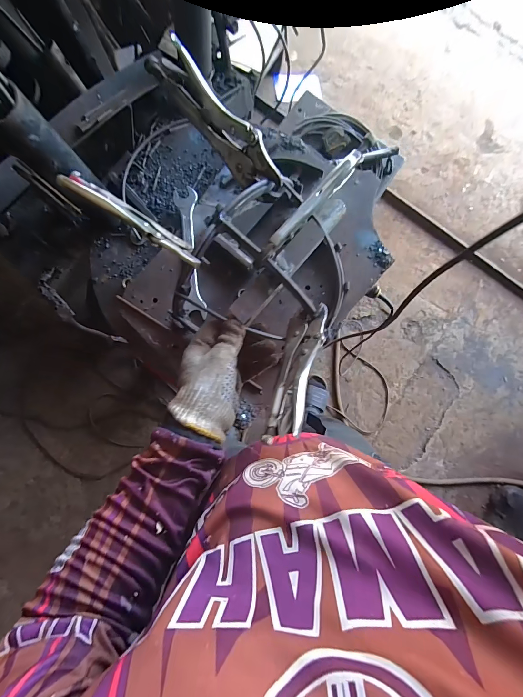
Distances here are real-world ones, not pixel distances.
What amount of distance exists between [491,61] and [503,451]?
6.629ft

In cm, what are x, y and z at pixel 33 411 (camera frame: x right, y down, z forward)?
(-97.8, 26.8, 131.3)

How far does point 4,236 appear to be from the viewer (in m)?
0.522

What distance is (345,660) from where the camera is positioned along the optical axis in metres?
0.163

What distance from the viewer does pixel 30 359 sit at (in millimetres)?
1213

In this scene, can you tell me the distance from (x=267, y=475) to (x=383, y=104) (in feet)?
6.047

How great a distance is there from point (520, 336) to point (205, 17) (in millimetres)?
1542

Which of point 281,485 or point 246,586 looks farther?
point 281,485

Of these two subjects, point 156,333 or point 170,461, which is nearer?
point 170,461

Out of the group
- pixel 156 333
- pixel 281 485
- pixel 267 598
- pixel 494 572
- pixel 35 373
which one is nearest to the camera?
pixel 494 572

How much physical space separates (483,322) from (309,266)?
1237 mm

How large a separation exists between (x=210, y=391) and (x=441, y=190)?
5.197 ft

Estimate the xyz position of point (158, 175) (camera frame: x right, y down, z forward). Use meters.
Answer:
(-0.171, -0.288, 0.512)

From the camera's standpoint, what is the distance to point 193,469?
1.013 ft

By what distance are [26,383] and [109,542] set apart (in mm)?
1263

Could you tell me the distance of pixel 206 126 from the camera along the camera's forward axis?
387 millimetres

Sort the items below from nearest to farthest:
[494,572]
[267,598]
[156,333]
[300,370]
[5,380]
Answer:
[494,572]
[267,598]
[300,370]
[156,333]
[5,380]

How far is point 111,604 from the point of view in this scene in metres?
0.266

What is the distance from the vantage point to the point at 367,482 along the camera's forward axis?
0.270 m

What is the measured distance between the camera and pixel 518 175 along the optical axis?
1473 mm

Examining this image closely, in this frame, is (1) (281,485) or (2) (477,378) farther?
(2) (477,378)

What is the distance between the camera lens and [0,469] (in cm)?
132.7

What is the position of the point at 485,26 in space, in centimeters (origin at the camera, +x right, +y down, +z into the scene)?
(127.0, -182.4, 173.9)
